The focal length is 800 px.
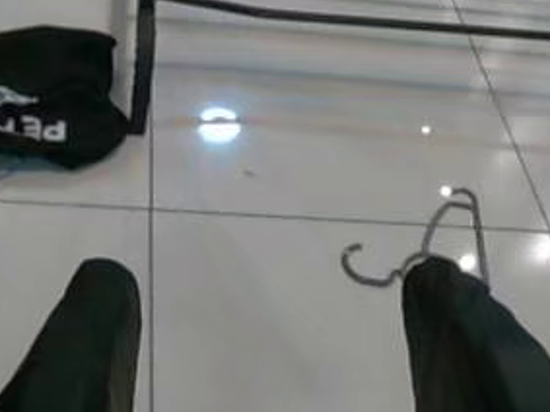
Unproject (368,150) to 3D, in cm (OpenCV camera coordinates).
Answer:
(12.7, -7.7, 109.3)

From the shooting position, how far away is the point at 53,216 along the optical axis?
91.5 cm

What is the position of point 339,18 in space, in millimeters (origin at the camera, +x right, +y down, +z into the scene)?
(88, -264, 1102)

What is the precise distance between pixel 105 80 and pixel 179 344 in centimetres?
39.0

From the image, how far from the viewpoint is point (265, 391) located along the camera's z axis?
0.835 meters

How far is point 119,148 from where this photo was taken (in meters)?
1.007

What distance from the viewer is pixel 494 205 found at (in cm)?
107.6

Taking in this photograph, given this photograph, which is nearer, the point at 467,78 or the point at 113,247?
the point at 113,247

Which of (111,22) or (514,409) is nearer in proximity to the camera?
(514,409)

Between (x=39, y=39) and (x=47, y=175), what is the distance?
0.212 m

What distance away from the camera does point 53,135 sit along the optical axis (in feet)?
3.127

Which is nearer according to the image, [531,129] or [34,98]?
[34,98]

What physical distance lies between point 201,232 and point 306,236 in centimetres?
13.1

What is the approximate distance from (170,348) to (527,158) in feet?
1.991

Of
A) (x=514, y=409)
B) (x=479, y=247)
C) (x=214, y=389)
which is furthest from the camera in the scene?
(x=479, y=247)

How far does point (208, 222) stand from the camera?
95.8 centimetres

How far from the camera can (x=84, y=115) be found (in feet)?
3.220

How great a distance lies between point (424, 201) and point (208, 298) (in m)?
0.337

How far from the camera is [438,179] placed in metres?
1.085

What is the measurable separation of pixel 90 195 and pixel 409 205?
41.4 cm

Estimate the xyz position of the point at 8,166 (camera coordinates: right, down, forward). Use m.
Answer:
(-0.332, -0.050, 0.948)

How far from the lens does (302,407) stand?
833mm

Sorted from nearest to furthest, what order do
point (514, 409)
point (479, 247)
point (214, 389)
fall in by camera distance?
point (514, 409) → point (214, 389) → point (479, 247)
